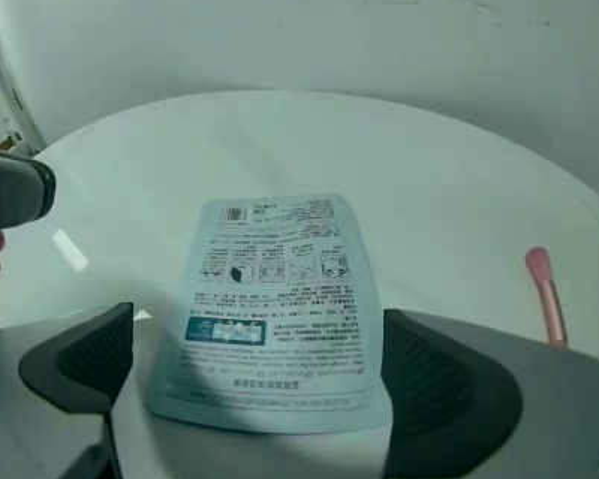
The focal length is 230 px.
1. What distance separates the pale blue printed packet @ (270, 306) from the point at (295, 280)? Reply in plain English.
I'd say 2.0 cm.
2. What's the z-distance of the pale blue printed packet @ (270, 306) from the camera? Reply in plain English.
Somewhere near 11.9 cm.
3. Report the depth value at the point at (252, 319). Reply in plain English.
It's 11.4 cm away.
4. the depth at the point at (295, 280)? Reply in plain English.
Estimated at 12.9 cm.
